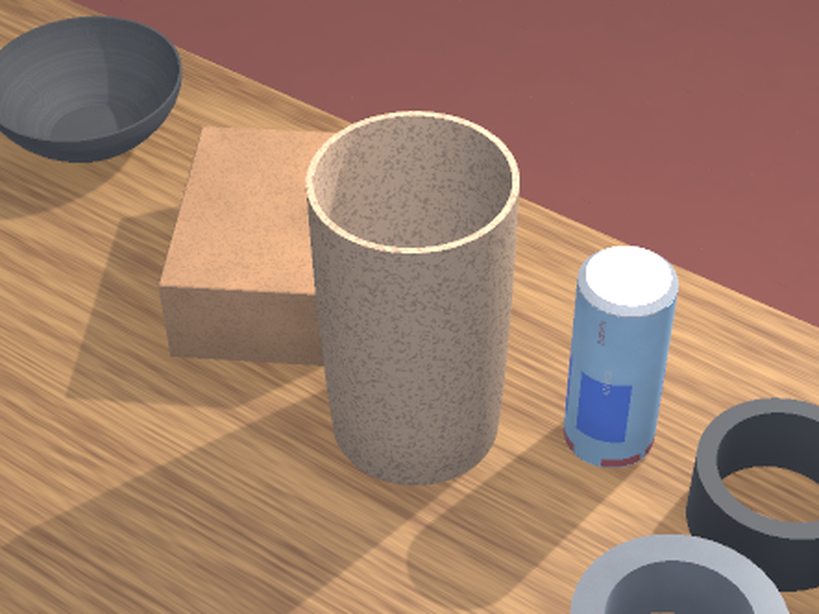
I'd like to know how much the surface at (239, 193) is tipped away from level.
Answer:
0 degrees
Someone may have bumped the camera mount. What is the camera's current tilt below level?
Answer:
46 degrees
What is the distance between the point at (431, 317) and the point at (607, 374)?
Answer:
11.4 centimetres
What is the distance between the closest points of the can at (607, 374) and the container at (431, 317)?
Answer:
3.4 centimetres
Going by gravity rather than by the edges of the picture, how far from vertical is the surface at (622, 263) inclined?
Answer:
90 degrees
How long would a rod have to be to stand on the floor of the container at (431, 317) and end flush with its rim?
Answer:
18.7 centimetres
